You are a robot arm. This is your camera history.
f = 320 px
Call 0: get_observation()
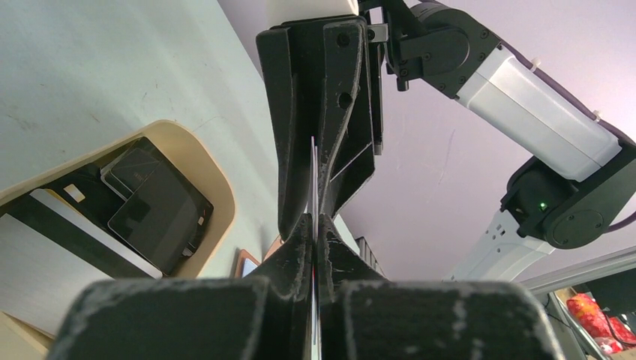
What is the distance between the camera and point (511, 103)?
About 11.2 inches

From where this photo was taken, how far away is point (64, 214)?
About 6.9 inches

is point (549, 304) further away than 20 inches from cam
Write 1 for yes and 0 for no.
1

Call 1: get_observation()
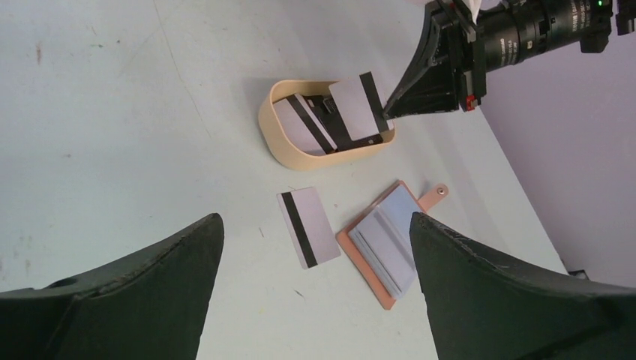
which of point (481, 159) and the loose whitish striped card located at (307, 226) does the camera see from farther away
Point (481, 159)

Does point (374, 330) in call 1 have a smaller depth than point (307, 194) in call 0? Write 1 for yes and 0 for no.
0

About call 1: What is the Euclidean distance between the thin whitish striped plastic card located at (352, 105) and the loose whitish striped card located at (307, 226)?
About 5.9 inches

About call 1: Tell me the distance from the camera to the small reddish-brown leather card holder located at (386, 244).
About 15.3 inches

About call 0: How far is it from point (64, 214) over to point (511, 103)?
About 13.4 inches

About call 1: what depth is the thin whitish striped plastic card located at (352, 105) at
About 14.8 inches

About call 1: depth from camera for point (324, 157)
About 14.0 inches

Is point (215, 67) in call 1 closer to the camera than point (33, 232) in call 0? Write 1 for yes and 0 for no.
0

